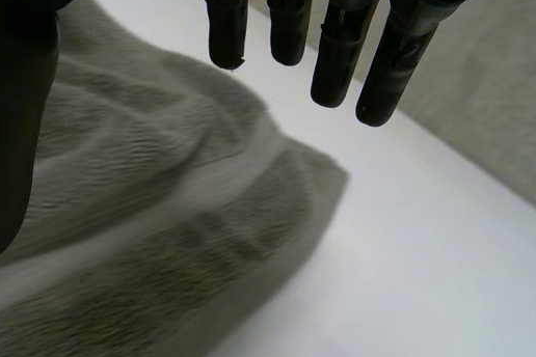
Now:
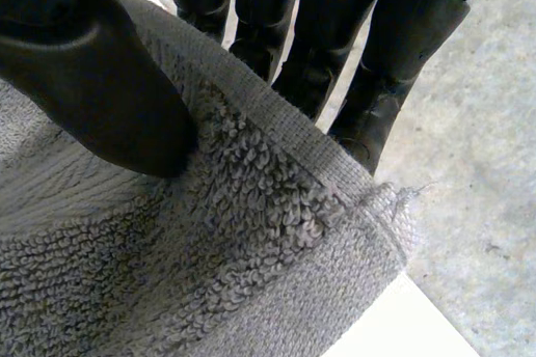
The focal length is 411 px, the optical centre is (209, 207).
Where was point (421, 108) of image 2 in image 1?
out of view
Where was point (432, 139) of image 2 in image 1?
out of view
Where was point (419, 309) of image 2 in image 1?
out of view
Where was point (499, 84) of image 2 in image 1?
out of view
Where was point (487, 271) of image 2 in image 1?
out of view
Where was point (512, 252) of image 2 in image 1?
out of view
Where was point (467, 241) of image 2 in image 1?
out of view
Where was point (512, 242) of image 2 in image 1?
out of view
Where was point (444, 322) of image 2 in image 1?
out of view
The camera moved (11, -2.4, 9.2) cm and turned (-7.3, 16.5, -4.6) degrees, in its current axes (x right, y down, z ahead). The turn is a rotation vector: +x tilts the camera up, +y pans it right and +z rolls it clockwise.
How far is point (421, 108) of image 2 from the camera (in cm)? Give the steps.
Match in image 1: out of view, so can't triangulate
Estimated depth ≈ 51.9 cm
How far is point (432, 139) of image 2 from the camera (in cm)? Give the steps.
Match in image 1: out of view, so can't triangulate
Estimated depth ≈ 52.1 cm
